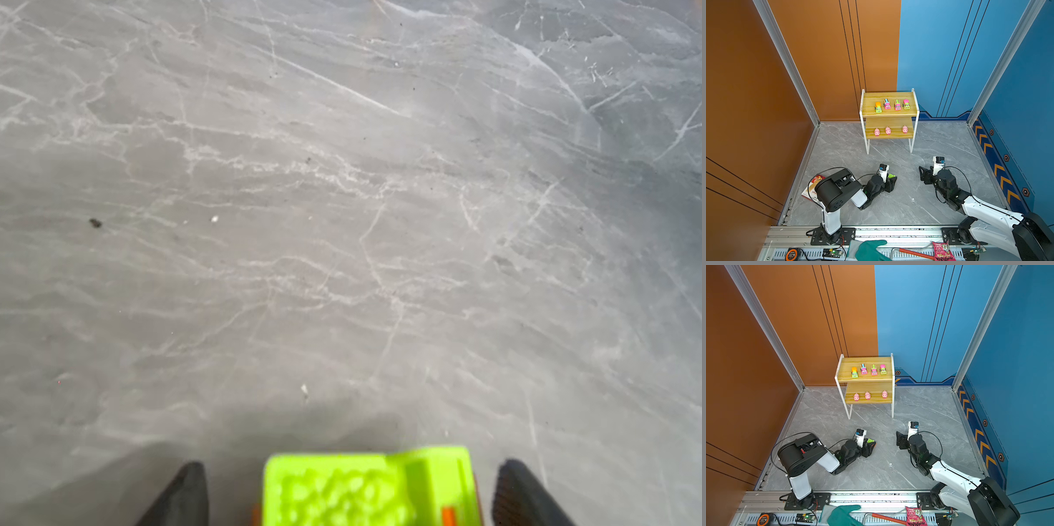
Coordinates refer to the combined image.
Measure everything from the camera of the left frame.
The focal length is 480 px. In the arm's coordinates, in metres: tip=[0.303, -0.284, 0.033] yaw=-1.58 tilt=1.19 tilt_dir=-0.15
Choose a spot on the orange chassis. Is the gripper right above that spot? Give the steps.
Orange chassis: at (451, 525)
Where the gripper would land: (349, 491)
Gap right in the image ≈ 0.012 m
Gap up in the image ≈ -0.007 m
Image right, in the arm's axes = (cos(yaw), sin(yaw)) = (cos(-1.58), sin(-1.58)) = (-0.009, -1.000)
Image up, in the arm's axes = (-sin(yaw), cos(yaw)) = (1.000, -0.009)
Move = gap right × image right + gap up × image up = 0.012 × (-0.009, -1.000) + (-0.007) × (1.000, -0.009) = (-0.007, -0.012) m
New position = tip + move = (0.303, -0.284) + (-0.007, -0.012) = (0.296, -0.296) m
Length of the move = √((-0.007)² + (-0.012)²) = 0.014 m
Lined up (within 0.02 m)? 0.014 < 0.02, so yes
